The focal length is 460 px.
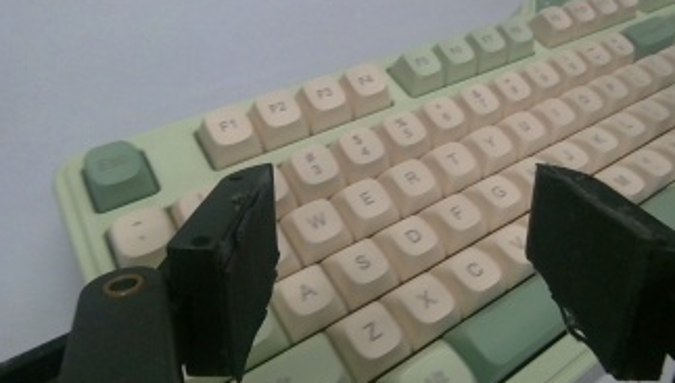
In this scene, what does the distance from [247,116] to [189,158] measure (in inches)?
0.98

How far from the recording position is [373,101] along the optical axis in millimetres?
176

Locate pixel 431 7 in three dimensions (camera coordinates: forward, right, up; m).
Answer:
(0.293, 0.062, 0.120)

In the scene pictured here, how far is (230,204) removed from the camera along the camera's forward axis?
0.270 feet

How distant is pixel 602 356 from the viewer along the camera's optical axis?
0.074m

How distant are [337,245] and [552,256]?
0.067 metres

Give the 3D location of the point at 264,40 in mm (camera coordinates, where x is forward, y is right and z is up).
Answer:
(256, -41, 84)

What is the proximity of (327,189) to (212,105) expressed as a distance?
0.321 ft

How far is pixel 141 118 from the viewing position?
21.1cm

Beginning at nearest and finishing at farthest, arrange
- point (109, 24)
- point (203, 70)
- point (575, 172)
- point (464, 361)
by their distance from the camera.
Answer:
point (575, 172) → point (464, 361) → point (203, 70) → point (109, 24)

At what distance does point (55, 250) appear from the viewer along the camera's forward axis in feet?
0.544

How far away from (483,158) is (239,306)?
0.388 ft

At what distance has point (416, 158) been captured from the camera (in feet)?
0.546

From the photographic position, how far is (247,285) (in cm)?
7.8

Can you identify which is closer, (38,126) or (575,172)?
(575,172)

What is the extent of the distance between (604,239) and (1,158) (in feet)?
0.715

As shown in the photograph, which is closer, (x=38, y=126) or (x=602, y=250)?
(x=602, y=250)

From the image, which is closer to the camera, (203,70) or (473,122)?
(473,122)

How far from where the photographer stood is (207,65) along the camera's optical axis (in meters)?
0.238

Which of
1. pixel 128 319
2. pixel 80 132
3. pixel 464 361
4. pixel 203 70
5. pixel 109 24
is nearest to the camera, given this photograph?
pixel 128 319

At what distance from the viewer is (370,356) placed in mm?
116

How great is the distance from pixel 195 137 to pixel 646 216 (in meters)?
0.138

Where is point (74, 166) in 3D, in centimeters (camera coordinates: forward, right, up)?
(15.1, -8.6, 0.8)
